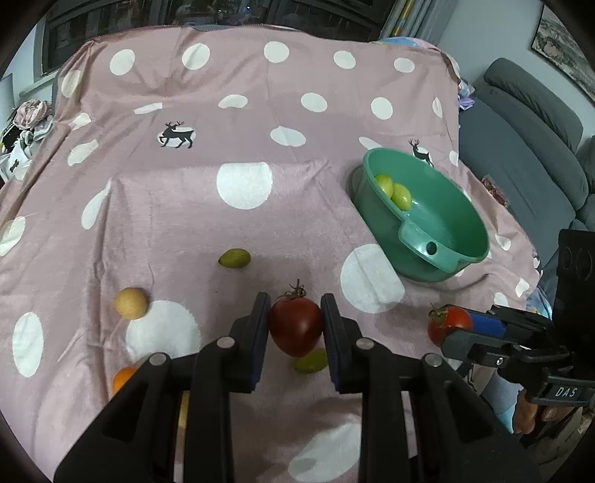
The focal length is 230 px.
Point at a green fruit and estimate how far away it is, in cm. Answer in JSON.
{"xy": [234, 258], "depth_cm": 20.1}
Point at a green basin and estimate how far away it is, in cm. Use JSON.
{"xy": [460, 238], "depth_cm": 29.3}
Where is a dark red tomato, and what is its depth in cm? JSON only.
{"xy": [296, 327], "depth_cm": 10.2}
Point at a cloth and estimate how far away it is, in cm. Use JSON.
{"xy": [241, 122], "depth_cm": 38.8}
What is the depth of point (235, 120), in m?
0.387
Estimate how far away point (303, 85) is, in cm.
49.0
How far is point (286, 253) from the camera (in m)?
0.232
